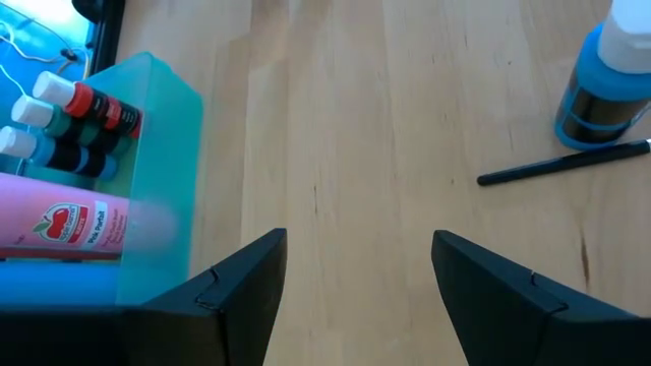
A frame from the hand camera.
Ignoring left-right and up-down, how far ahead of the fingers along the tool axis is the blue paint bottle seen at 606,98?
42mm forward.
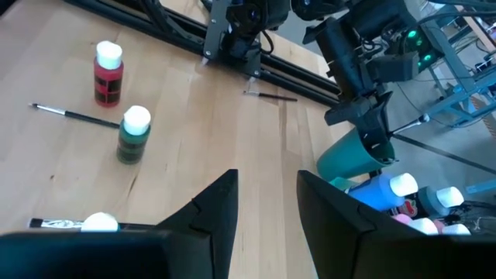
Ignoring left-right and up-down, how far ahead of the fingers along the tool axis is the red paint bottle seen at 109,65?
219mm forward.
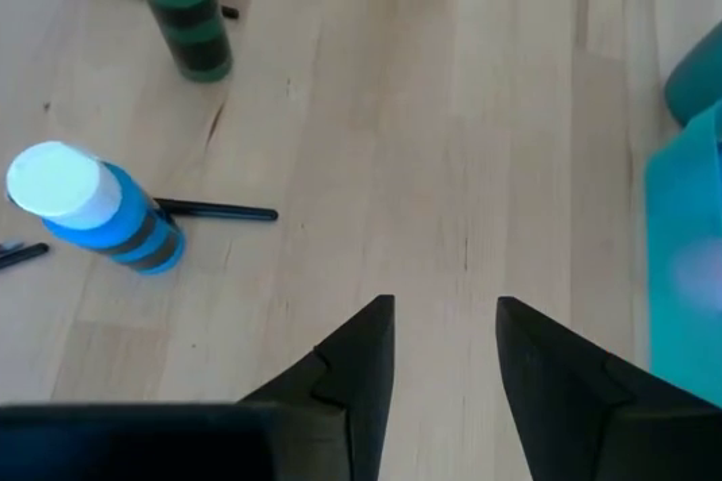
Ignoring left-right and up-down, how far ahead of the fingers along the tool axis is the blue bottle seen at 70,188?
48mm forward.
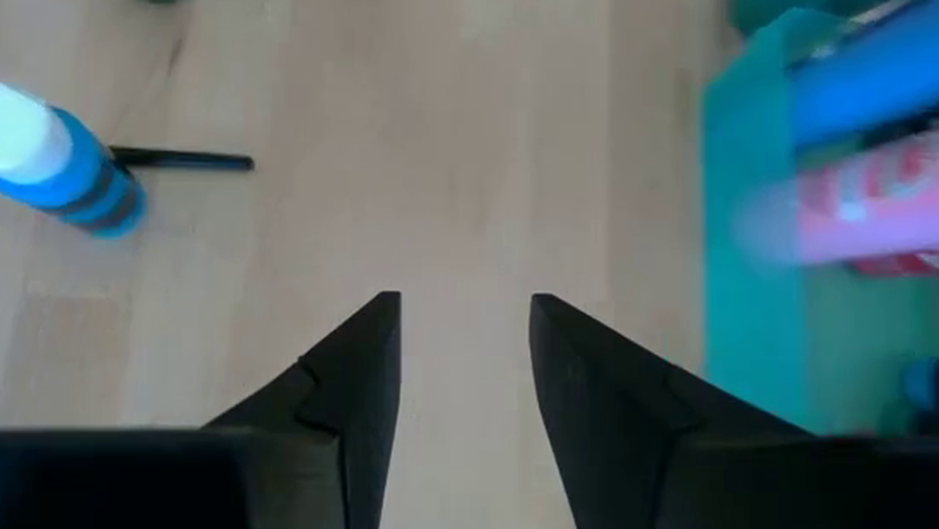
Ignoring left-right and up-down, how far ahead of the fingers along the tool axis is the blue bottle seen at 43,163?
69mm forward.
